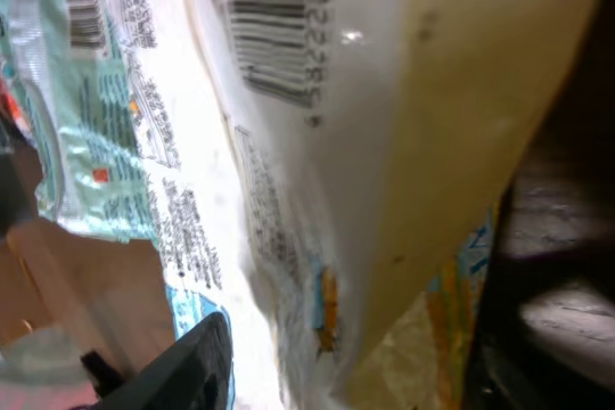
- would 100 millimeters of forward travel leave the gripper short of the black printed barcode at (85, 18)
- no
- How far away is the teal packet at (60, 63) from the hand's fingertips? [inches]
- 5.3 inches
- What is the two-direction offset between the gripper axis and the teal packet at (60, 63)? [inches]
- 3.9 inches left, 2.5 inches up
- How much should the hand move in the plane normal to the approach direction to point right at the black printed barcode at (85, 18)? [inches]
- 3.4 inches left, 3.0 inches up
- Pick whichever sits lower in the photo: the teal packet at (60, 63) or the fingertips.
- the fingertips
